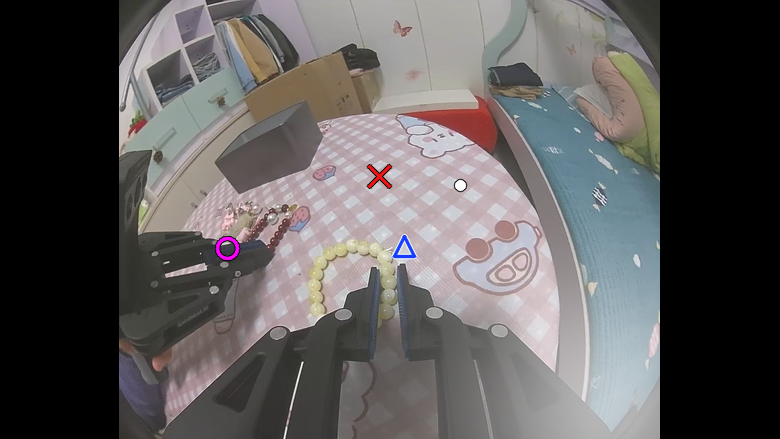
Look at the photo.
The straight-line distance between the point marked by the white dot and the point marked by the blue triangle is 0.073 m.
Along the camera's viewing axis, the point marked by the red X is 0.197 m out.
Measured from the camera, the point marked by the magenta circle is 0.136 m away.
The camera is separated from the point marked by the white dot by 0.165 m.
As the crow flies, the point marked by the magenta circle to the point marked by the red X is 0.155 m.
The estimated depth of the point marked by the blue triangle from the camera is 0.143 m.
